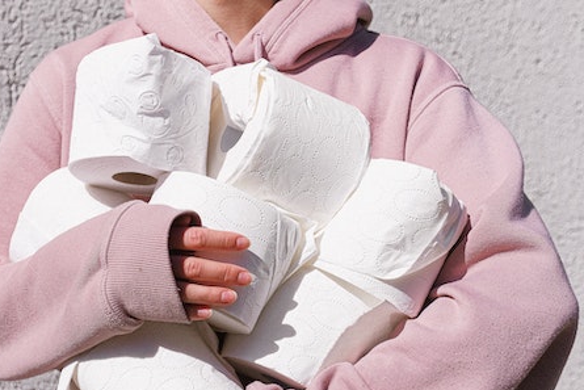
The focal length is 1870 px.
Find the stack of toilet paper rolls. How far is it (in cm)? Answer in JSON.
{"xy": [251, 189], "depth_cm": 162.8}
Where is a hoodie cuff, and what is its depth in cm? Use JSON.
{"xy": [143, 265], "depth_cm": 154.8}
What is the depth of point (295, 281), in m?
1.623
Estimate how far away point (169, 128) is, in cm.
160.2
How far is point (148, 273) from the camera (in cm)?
154.5
